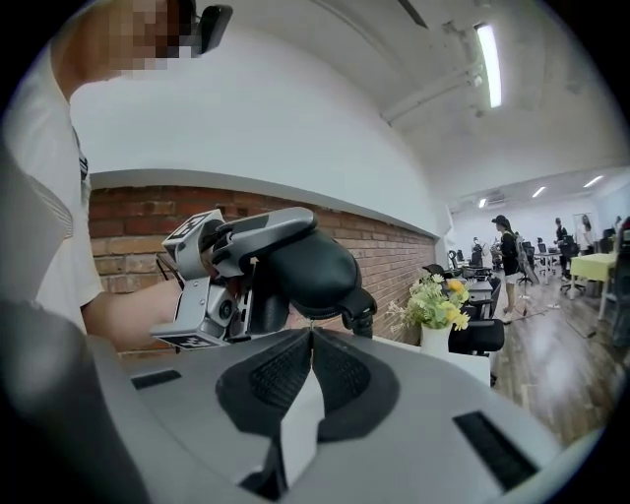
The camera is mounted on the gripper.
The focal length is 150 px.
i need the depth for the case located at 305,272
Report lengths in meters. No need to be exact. around 0.11 m
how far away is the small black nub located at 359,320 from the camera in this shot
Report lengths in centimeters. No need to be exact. around 10 cm
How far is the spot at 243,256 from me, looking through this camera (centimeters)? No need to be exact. around 13 cm
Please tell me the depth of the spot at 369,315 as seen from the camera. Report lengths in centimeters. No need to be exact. around 10 cm
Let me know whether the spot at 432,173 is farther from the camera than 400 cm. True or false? false
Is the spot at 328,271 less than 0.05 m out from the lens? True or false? false
